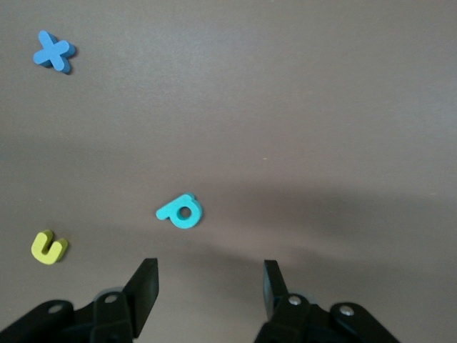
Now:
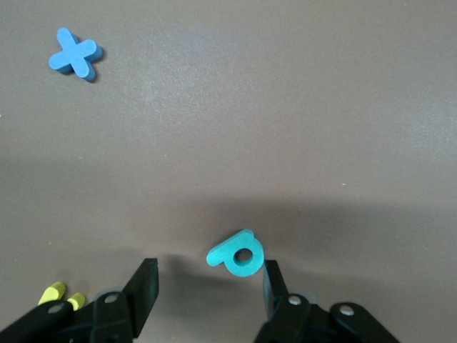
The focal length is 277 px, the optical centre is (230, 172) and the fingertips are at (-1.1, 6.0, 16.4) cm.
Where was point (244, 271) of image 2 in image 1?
[185, 224]
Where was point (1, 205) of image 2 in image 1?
[2, 170]
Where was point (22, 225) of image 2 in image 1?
[18, 186]
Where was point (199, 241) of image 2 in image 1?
[152, 201]
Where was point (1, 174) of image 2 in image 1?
[1, 146]
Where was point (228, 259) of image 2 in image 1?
[172, 215]
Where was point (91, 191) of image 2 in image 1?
[70, 160]
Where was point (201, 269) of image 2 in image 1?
[151, 222]
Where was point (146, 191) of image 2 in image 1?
[112, 160]
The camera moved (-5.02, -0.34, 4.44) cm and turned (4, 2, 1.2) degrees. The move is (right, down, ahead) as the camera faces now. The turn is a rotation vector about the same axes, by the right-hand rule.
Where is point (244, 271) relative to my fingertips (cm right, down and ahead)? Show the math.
In image 1: (185, 224)
Lens distortion: small
Without the rotation = (185, 224) rotated by (-4, -2, -1.2) degrees = (176, 246)
Disparity in x = 176 − 244 = -68 px
Pixels from centre = 176 − 230 = -54 px
Depth = (focal length × move right − pixels from centre × move ahead) / disparity = (277 × (-5.02) − (-54) × 4.44) / (-68) = (-1390.54 − (-239.76)) / (-68) = -1150.78 / (-68) = 16.9 cm
Right of the camera = (x − centre x) × depth / focal length = (244 − 230) × 16.9 / 277 = 0.9 cm
Down from the camera = (y − centre y) × depth / focal length = (271 − 172) × 16.9 / 277 = 6.0 cm
Offset = (right, down, depth) − fingertips = (0.9, 6.0, 16.9) − (-1.1, 6.0, 16.4) = (2.0, 0.0, 0.5) cm
Between the fingers? yes
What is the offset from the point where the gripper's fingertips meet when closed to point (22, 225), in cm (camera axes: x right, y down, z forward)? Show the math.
In image 1: (18, 186)
Lens distortion: small
Without the rotation = (18, 186) rotated by (-4, -2, -1.2) degrees = (1, 211)
Disparity in x = 1 − 22 = -21 px
Pixels from centre = 1 − 230 = -229 px
Depth = (focal length × move right − pixels from centre × move ahead) / disparity = (277 × (-5.02) − (-229) × 4.44) / (-21) = (-1390.54 − (-1016.76)) / (-21) = -373.78 / (-21) = 17.8 cm
Right of the camera ≈ -13.6 cm
Down from the camera ≈ 3.4 cm
Offset = (right, down, depth) − fingertips = (-13.6, 3.4, 17.8) − (-1.1, 6.0, 16.4) = (-12.5, -2.6, 1.4) cm
Between the fingers? no
